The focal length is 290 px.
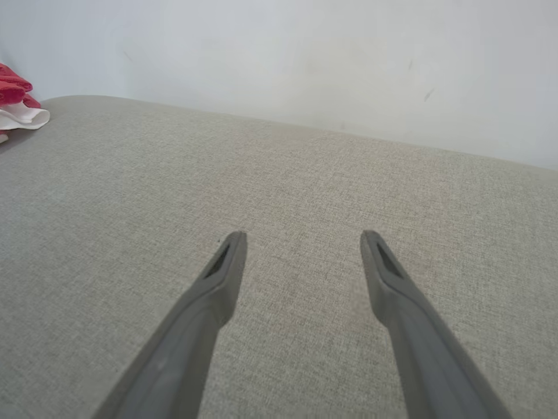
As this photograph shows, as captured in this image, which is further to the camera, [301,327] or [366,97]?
[366,97]

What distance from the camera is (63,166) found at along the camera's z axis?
0.889 feet

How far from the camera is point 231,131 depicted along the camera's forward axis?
1.015 ft

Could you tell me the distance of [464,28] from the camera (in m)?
0.29

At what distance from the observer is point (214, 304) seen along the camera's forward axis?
0.266 feet

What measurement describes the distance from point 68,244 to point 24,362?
74 millimetres

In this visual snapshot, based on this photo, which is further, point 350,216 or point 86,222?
point 86,222

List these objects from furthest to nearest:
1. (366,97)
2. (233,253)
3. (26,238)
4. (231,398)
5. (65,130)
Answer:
(366,97) > (65,130) > (26,238) > (231,398) > (233,253)

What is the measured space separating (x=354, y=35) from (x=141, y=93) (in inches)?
18.13

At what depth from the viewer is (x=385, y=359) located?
122mm

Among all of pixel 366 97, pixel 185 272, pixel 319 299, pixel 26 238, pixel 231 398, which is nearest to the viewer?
pixel 231 398

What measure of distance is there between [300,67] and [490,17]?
24.0 centimetres

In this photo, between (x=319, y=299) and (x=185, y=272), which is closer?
(x=319, y=299)

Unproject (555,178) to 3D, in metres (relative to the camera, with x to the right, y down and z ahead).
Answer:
(0.235, -0.026, 0.212)

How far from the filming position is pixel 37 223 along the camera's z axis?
215mm

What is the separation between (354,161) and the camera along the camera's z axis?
24.5 centimetres

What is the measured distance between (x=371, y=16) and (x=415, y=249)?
30.9cm

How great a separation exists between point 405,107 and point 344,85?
91 millimetres

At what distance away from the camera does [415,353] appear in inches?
2.36

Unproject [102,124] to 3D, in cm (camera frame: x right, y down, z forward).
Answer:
(-20.0, -9.6, 34.2)

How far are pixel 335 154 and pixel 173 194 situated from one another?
5.45 inches

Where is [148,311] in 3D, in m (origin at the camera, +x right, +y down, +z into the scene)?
(-0.067, 0.052, 0.154)

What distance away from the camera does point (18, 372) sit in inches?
5.56
